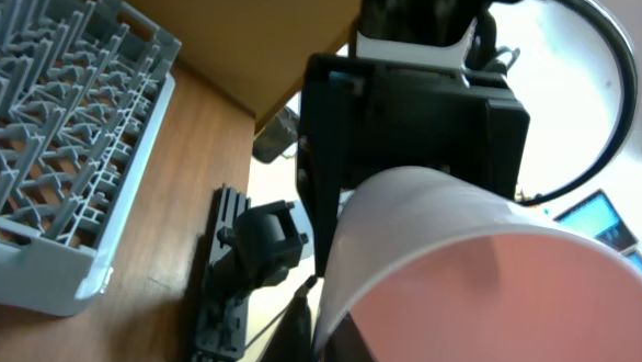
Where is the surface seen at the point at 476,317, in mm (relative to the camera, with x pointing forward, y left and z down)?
(123, -54, 48)

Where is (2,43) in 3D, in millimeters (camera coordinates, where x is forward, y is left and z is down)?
(463, 416, -180)

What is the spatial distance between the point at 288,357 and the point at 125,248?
0.45m

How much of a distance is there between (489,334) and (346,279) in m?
0.07

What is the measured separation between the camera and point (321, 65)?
17.3 centimetres

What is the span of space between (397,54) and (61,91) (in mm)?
509

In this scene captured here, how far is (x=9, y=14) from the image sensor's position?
473 mm

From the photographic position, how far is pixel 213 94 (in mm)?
839

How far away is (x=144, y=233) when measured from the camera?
474 millimetres

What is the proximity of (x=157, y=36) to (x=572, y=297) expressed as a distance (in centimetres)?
71.5

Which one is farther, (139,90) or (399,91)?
(139,90)

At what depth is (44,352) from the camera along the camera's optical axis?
0.32m

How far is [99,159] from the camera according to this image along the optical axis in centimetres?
47.3

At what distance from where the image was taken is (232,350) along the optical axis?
427mm

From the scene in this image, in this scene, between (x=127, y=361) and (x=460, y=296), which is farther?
(x=127, y=361)

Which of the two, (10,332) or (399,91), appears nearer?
(399,91)

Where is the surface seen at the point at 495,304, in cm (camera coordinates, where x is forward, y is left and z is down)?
(12.0, -6.0, 4.2)

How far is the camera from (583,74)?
238.9cm

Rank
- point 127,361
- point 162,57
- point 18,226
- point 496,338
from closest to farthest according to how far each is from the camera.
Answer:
point 496,338
point 18,226
point 127,361
point 162,57

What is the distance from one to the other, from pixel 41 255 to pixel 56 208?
0.13 meters

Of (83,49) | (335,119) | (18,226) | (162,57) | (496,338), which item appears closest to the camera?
(496,338)

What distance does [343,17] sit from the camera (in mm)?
803

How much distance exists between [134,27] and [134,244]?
40.4cm
